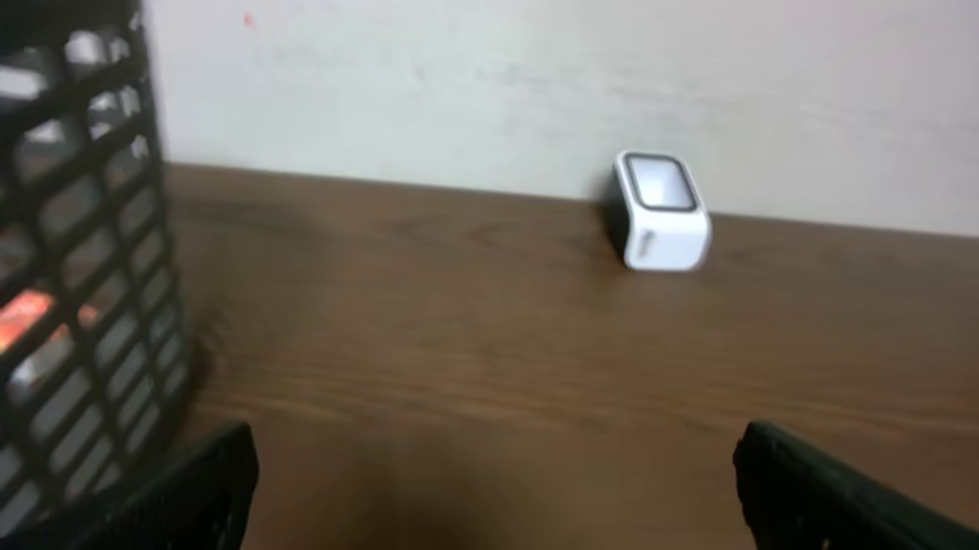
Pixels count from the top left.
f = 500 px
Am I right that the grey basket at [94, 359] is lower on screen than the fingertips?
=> No
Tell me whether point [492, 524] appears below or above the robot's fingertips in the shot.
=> Below
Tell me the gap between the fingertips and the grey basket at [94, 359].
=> About 207 millimetres
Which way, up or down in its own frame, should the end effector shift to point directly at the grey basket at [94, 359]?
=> Down
